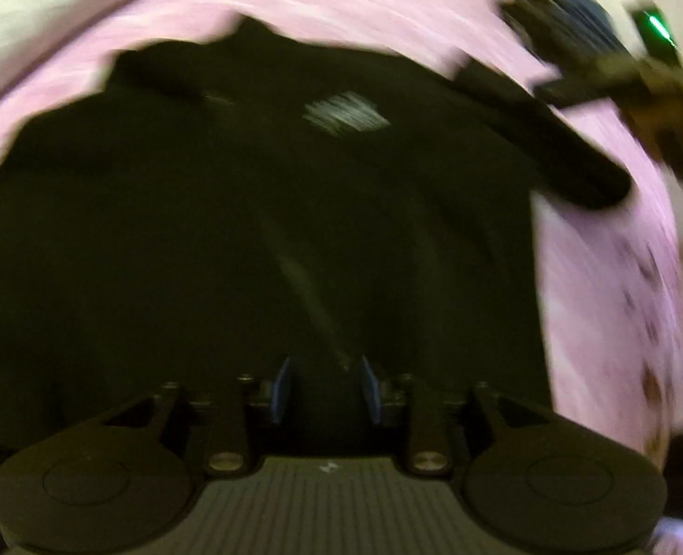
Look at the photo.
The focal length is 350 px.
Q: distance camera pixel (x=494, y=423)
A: Estimated at 7.3 centimetres.
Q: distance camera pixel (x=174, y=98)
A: Estimated at 24.8 centimetres.
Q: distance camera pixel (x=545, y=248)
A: Estimated at 28.0 centimetres.
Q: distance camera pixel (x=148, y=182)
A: Estimated at 21.9 centimetres.
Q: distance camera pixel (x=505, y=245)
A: Estimated at 25.7 centimetres.
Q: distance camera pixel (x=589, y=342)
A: Estimated at 25.4 centimetres.
